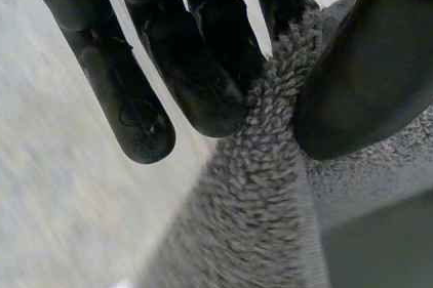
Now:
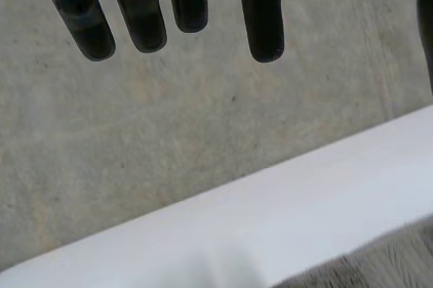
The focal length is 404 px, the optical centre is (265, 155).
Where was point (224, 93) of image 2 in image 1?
[64, 226]
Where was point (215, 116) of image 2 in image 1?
[59, 249]
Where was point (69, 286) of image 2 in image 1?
out of view
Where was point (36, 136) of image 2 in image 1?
out of view
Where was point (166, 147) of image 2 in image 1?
out of view
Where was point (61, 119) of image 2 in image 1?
out of view
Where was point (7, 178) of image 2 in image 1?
out of view
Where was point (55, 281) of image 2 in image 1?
out of view
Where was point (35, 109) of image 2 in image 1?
out of view
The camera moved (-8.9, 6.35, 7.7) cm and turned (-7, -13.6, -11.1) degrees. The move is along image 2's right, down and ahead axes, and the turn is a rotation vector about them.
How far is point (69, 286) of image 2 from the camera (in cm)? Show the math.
Same point in image 1: out of view, so can't triangulate
Depth by eye: about 37.3 cm
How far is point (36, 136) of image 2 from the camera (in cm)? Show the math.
Same point in image 1: out of view, so can't triangulate
Depth by eye: about 46.0 cm
